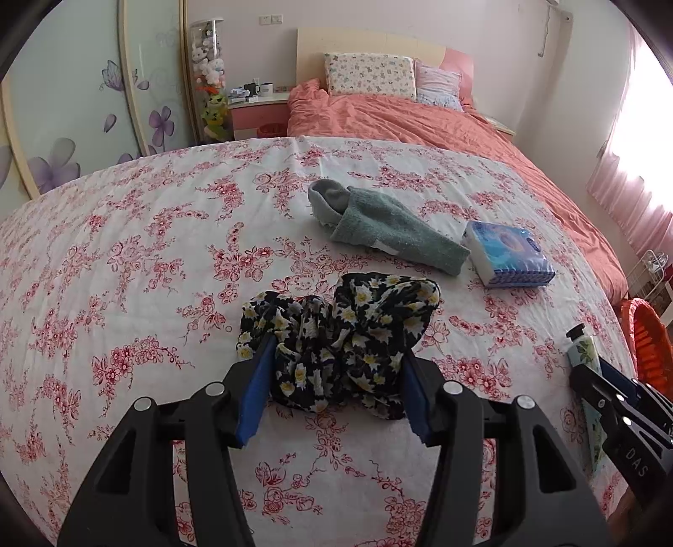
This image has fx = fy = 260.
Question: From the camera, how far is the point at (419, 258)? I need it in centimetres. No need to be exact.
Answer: 16 centimetres

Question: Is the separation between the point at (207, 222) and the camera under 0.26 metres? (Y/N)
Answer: Y

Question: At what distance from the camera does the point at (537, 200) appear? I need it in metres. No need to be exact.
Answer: 0.27 metres

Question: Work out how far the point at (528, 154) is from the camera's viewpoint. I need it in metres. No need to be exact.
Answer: 2.11 metres

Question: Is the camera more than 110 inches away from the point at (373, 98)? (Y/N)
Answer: N

